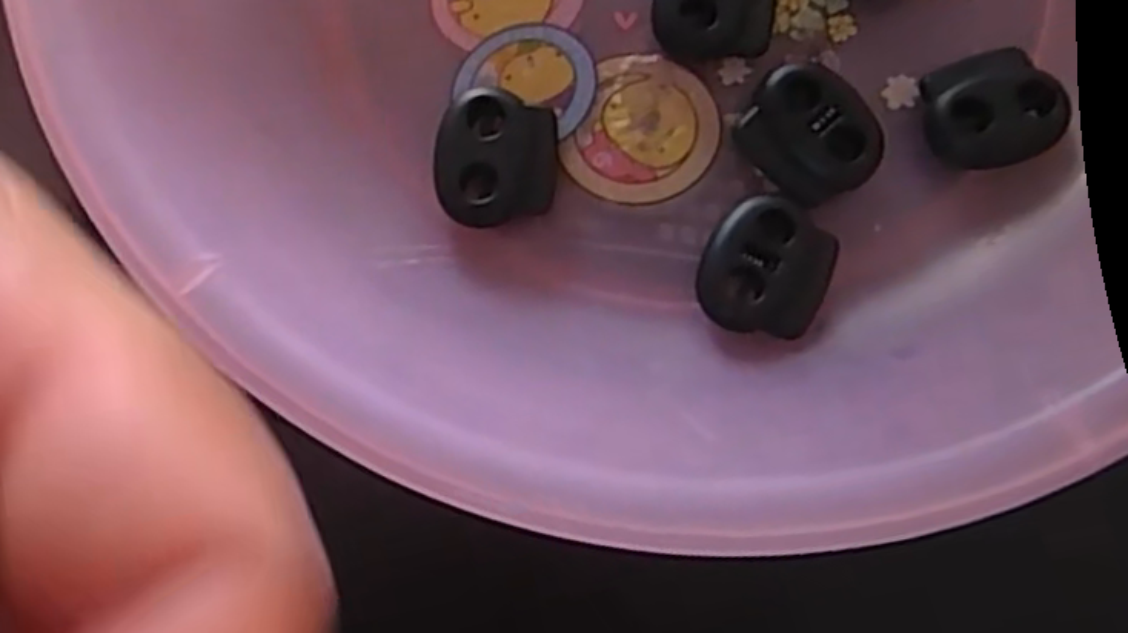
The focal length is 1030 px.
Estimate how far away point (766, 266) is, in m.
0.153
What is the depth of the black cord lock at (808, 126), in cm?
16.0
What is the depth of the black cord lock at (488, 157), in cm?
16.1
